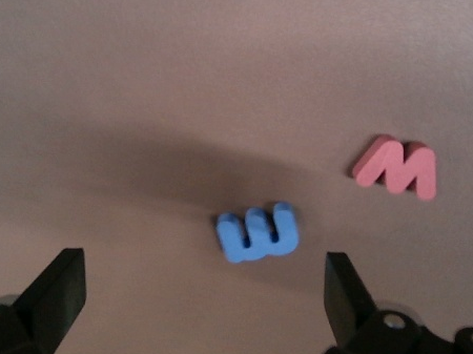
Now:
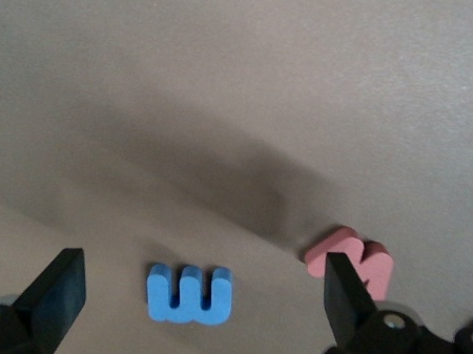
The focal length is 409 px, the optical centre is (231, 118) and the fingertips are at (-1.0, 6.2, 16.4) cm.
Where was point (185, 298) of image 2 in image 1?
[254, 237]
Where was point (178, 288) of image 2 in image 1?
[246, 229]
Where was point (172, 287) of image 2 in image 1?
[241, 229]
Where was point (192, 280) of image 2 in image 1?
[257, 220]
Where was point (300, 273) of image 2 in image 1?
[351, 189]
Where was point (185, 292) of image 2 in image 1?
[253, 231]
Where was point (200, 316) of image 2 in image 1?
[272, 249]
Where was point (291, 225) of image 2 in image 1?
[331, 147]
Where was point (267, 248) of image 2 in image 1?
[315, 174]
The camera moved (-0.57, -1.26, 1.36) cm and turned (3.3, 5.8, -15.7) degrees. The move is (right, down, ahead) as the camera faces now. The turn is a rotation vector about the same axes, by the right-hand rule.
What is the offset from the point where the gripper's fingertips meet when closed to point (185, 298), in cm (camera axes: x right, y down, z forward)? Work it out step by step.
In image 1: (254, 237)
Lens distortion: small
With the camera's turn undone = (254, 237) rotated by (-3.3, -5.8, 15.7) degrees = (176, 259)
Parallax in y = 259 - 298 = -39 px
Pixels from centre = 259 - 118 = 141 px
Depth = (focal length · move down - pixels from centre · move ahead) / parallax = (409 · (-1.26) - 141 · 1.36) / (-39) = (-515.34 - 191.76) / (-39) = -707.1 / (-39) = 18.1 cm
Right of the camera = (x - centre x) · depth / focal length = (185 - 231) · 18.1 / 409 = -2.0 cm
Down from the camera = (y - centre y) · depth / focal length = (298 - 118) · 18.1 / 409 = 8.0 cm
Offset = (right, down, depth) - fingertips = (-2.0, 8.0, 18.1) - (-1.0, 6.2, 16.4) = (-1.0, 1.8, 1.7) cm
Would the fingertips close on that exact spot? no
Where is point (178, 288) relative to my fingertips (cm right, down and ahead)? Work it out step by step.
In image 1: (246, 229)
Lens distortion: small
With the camera's turn undone = (246, 229) rotated by (-3.3, -5.8, 15.7) degrees = (170, 249)
Parallax in y = 249 - 288 = -39 px
Pixels from centre = 249 - 118 = 131 px
Depth = (focal length · move down - pixels from centre · move ahead) / parallax = (409 · (-1.26) - 131 · 1.36) / (-39) = (-515.34 - 178.16) / (-39) = -693.5 / (-39) = 17.8 cm
Right of the camera = (x - centre x) · depth / focal length = (178 - 231) · 17.8 / 409 = -2.3 cm
Down from the camera = (y - centre y) · depth / focal length = (288 - 118) · 17.8 / 409 = 7.4 cm
Offset = (right, down, depth) - fingertips = (-2.3, 7.4, 17.8) - (-1.0, 6.2, 16.4) = (-1.3, 1.2, 1.4) cm
Would the fingertips close on that exact spot? maybe
